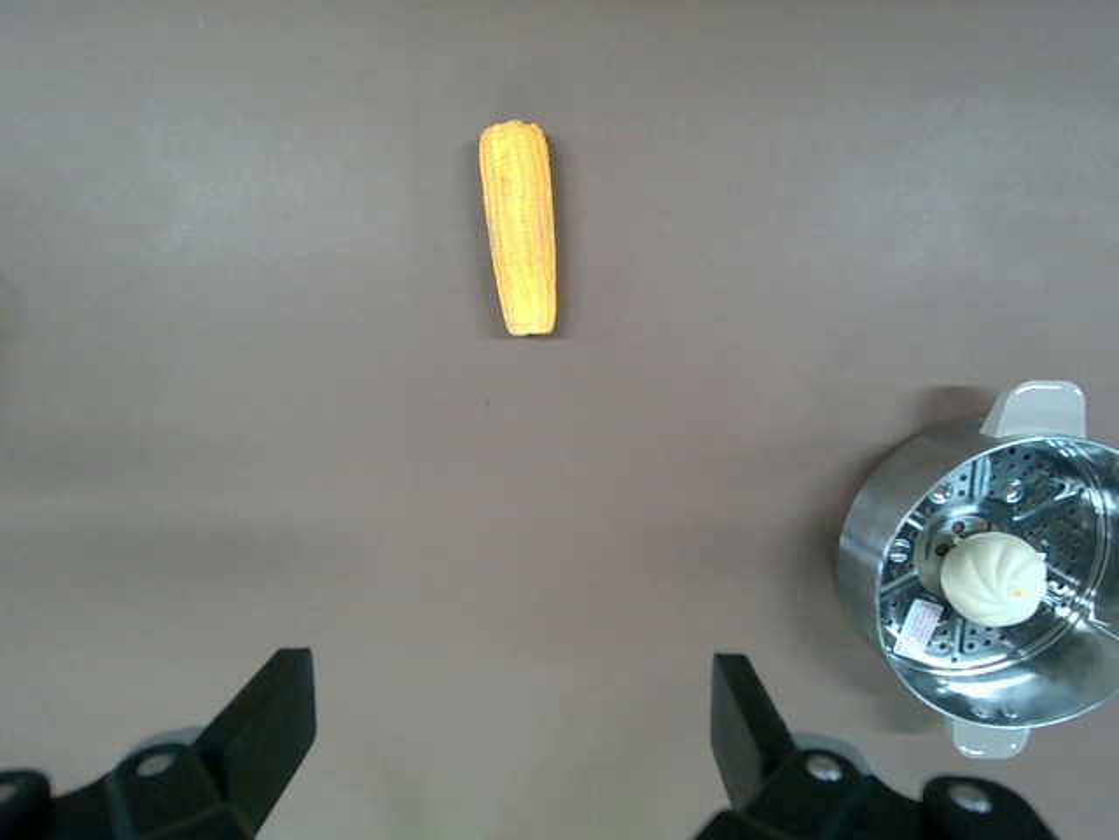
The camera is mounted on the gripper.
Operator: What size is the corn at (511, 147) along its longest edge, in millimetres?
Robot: 150
